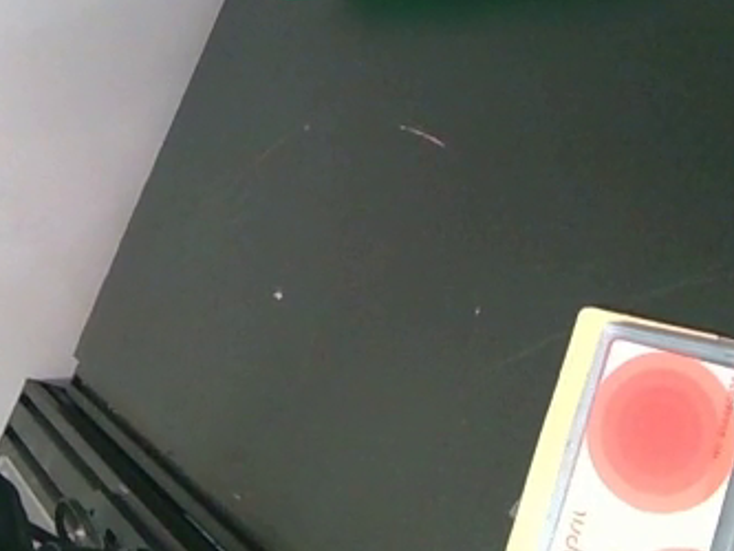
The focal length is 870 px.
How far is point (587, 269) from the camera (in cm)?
35.3
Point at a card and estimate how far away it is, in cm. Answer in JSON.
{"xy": [642, 488], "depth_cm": 29.0}
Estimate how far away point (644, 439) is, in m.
0.296
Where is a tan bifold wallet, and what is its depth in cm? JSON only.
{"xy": [677, 428], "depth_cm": 28.9}
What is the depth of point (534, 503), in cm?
32.8
